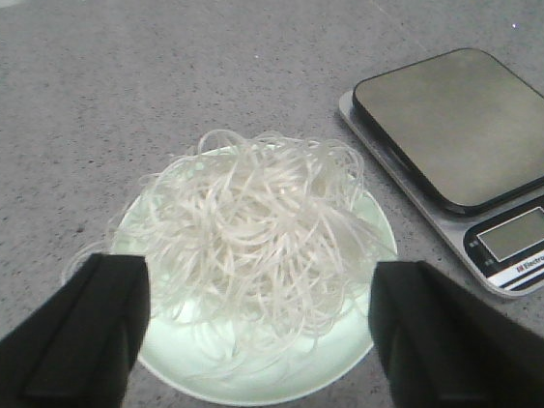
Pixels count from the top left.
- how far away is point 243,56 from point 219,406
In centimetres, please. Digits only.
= 32.5
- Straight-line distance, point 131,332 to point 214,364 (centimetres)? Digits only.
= 18.4
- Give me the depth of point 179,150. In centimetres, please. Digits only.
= 38.8
